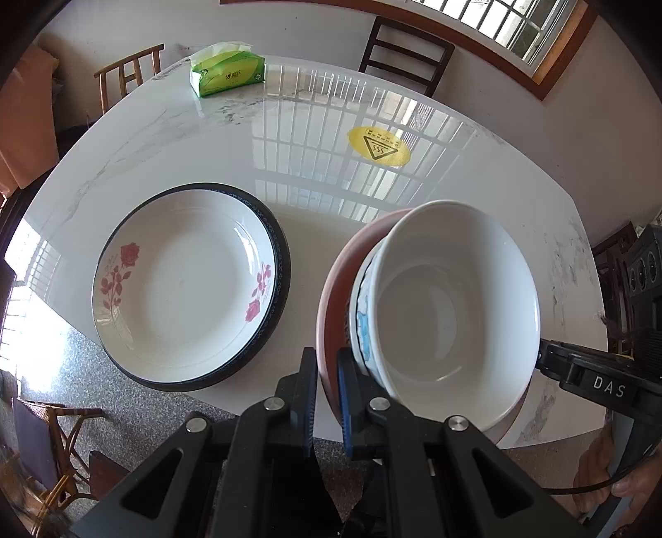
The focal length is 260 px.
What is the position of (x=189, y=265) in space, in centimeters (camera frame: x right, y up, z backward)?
(-12.4, 1.8, -20.6)

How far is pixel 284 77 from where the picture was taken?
0.386 m

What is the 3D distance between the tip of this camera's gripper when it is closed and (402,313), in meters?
0.051

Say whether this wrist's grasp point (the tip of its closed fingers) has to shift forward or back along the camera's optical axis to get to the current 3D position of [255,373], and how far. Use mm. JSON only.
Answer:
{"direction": "forward", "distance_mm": 65}

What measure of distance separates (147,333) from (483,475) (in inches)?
9.25

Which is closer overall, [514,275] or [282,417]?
[282,417]

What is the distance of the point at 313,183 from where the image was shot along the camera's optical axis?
279 mm

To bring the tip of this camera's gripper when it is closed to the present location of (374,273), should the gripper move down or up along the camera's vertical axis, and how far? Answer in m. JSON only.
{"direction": "up", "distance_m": 0.040}

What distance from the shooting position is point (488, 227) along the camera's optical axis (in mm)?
121

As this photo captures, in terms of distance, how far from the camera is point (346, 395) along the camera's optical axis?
3.36 inches

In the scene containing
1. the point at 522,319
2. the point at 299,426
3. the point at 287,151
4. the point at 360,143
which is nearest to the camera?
the point at 299,426

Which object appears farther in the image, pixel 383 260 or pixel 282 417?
pixel 383 260

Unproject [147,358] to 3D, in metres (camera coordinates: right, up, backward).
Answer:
(-0.141, -0.057, -0.157)

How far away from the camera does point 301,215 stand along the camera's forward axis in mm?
259

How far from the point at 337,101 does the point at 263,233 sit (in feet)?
1.134

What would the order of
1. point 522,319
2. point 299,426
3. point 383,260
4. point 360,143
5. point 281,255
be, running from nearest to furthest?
1. point 299,426
2. point 383,260
3. point 522,319
4. point 281,255
5. point 360,143

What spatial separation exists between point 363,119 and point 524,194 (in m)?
0.366

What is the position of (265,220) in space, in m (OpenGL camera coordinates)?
(-0.051, 0.055, -0.206)

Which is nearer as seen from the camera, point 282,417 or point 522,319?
point 282,417

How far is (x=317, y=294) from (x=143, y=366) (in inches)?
6.39

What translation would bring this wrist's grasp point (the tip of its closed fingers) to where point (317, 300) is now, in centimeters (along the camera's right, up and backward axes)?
(-0.8, 2.2, -9.7)

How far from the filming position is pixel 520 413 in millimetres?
222

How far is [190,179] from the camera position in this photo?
25.4 cm

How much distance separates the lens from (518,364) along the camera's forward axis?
4.42 inches

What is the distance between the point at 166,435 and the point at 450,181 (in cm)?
111.1

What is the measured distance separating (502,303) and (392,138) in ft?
1.079

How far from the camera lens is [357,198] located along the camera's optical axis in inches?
11.08
